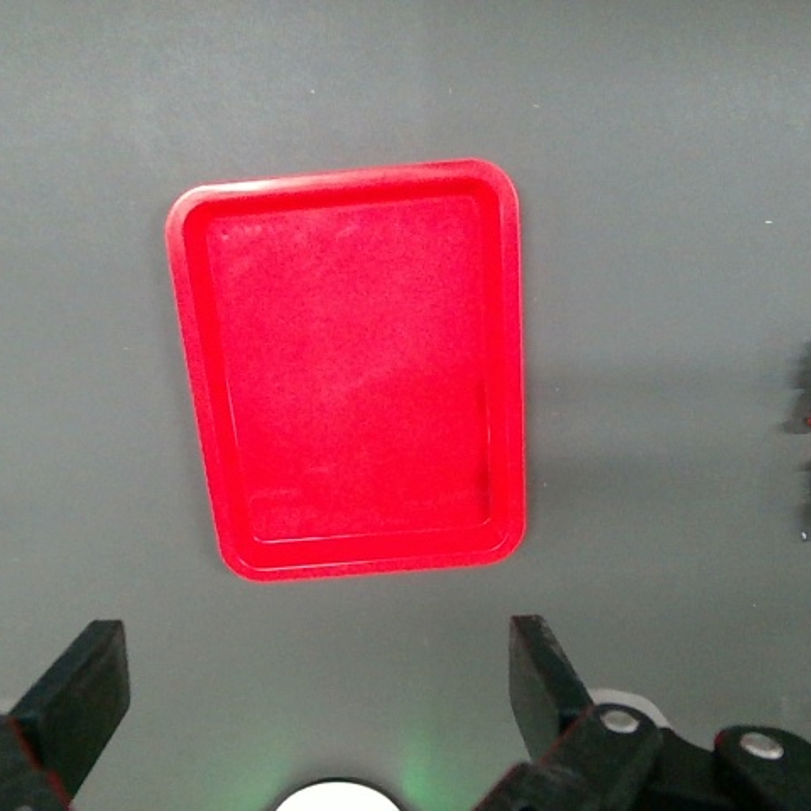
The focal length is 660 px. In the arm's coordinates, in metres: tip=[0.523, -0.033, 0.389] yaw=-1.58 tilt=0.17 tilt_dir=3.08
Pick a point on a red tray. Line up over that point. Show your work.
Red tray: at (348, 374)
Where the gripper would land: (352, 364)
Gap right in the picture ≈ -0.004 m
Gap up in the picture ≈ -0.008 m
Picture right, in the arm's axes = (cos(yaw), sin(yaw)) = (cos(-1.58), sin(-1.58)) = (-0.009, -1.000)
Picture up, in the arm's axes = (-sin(yaw), cos(yaw)) = (1.000, -0.009)
Move = gap right × picture right + gap up × picture up = -0.004 × (-0.009, -1.000) + (-0.008) × (1.000, -0.009) = (-0.008, 0.004) m
New position = tip + move = (0.523, -0.033) + (-0.008, 0.004) = (0.515, -0.029) m
Length of the move = √((-0.008)² + 0.004²) = 0.009 m
Lined up before moving (within 0.02 m)? 0.009 < 0.02, so yes
